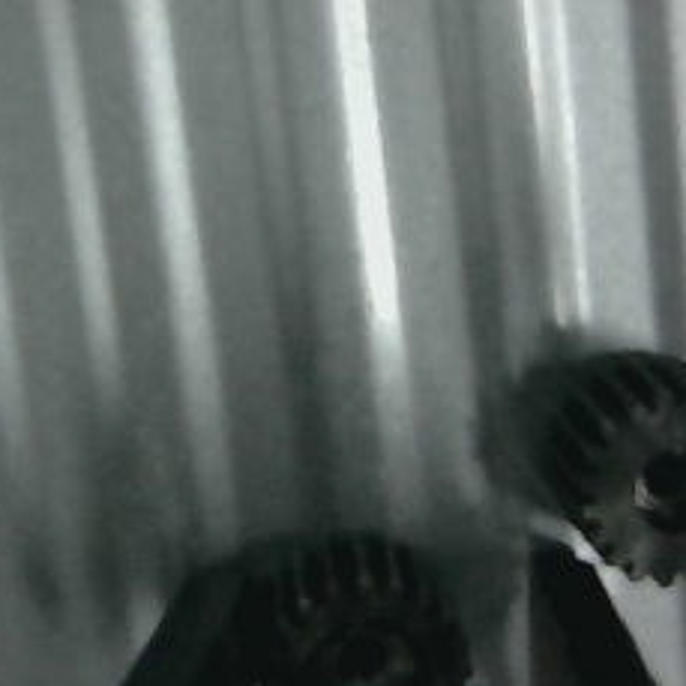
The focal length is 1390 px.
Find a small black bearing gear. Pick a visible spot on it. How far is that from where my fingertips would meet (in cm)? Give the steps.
Where the fingertips would meet: pixel (378, 645), depth ≈ 16.0 cm
Small black bearing gear: pixel (360, 651), depth ≈ 14.1 cm
Forward = object depth - fingertip depth = 14.1 - 16.0 = -1.9 cm
Right of the fingertips ≈ -0.3 cm
Down from the fingertips ≈ -0.6 cm
Distance = √(forward² + right² + down²) = √((-1.9)² + (-0.3)² + (-0.6)²) = 2.0 cm
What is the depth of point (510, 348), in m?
0.148
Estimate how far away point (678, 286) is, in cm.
14.9
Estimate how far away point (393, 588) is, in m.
0.142
